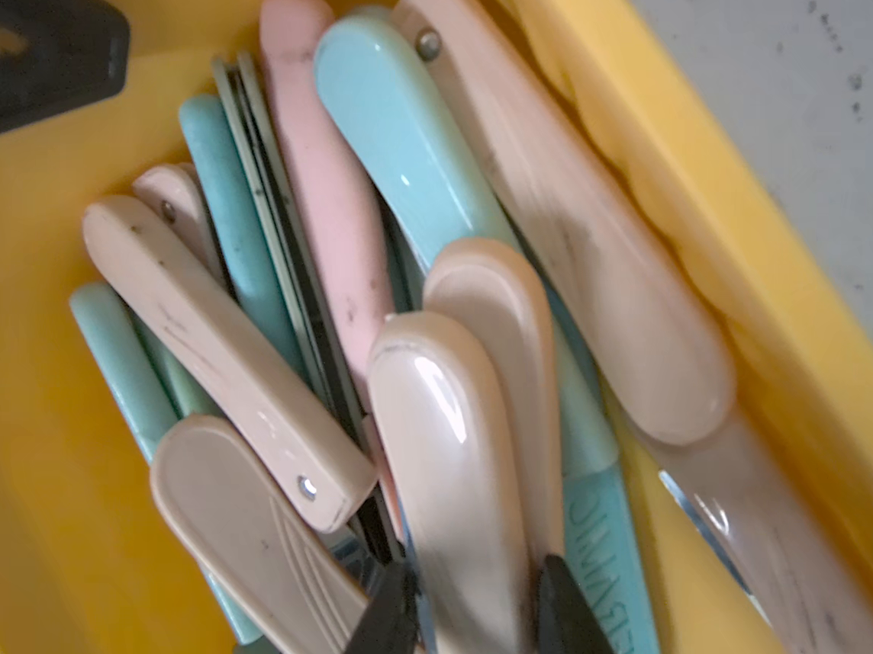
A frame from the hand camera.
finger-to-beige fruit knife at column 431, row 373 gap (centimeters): 4.3
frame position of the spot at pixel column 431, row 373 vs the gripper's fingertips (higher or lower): higher
